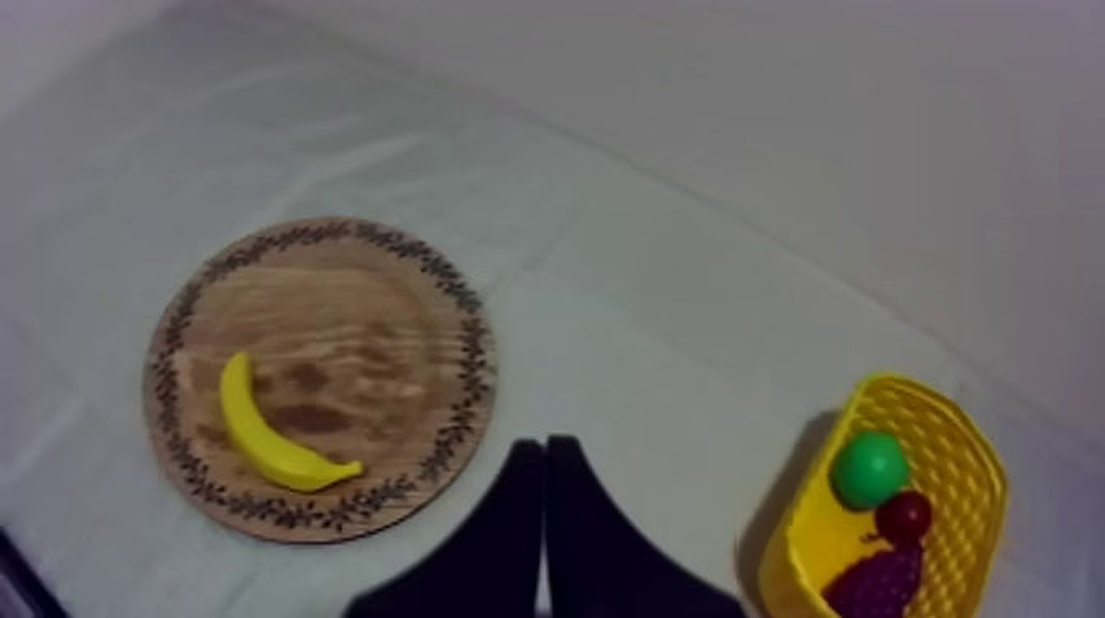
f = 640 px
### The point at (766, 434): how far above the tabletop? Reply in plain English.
It's 0.0 cm up.

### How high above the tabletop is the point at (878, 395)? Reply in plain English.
Its height is 7.8 cm.

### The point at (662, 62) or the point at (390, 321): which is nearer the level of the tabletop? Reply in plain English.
It's the point at (390, 321).

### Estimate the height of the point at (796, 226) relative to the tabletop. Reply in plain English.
It's 2.5 cm up.

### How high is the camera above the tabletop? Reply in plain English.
The camera is at 46.3 cm.

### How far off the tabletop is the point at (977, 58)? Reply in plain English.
It's 27.1 cm up.

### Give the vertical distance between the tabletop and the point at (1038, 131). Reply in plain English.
Its height is 24.8 cm.

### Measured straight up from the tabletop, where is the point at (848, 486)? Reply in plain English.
Its height is 3.0 cm.

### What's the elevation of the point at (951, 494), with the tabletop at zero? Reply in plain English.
It's 4.3 cm up.

